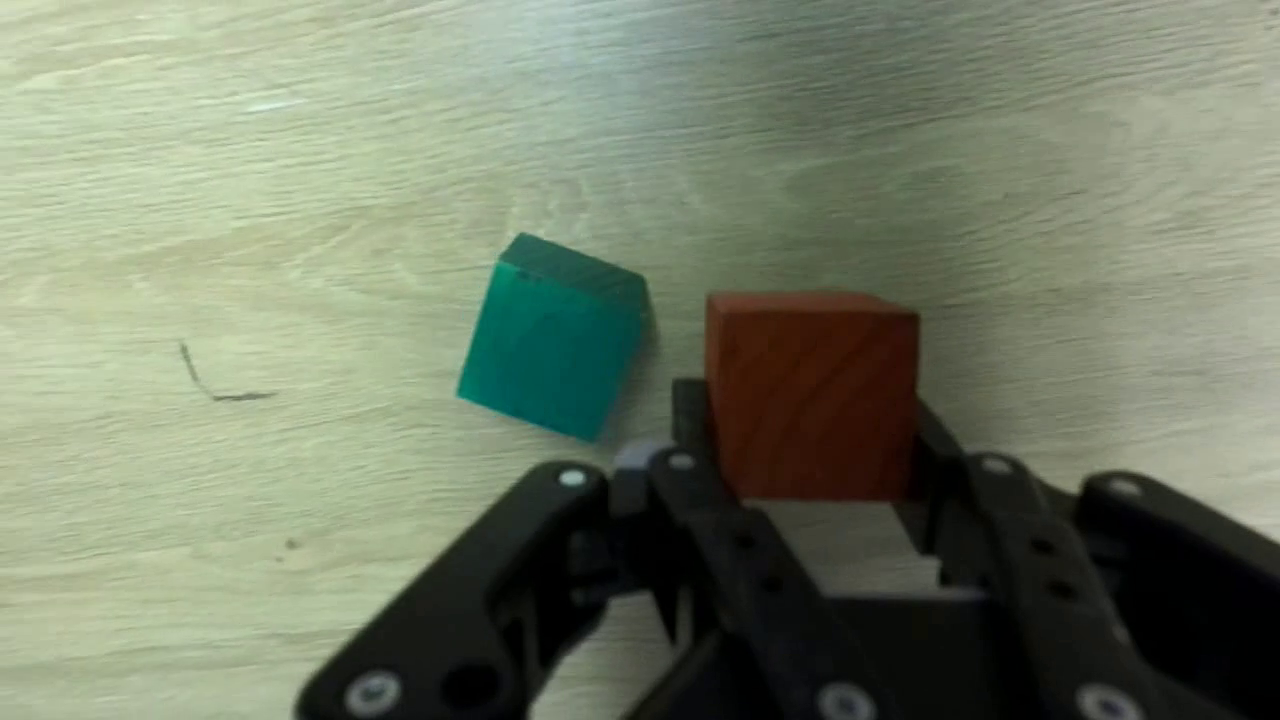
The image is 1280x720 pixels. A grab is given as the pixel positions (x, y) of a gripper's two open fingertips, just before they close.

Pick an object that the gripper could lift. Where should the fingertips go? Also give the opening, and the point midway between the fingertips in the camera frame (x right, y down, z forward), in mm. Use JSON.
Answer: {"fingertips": [[459, 294], [654, 363]], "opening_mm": 72, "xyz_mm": [-30, -12, 257]}

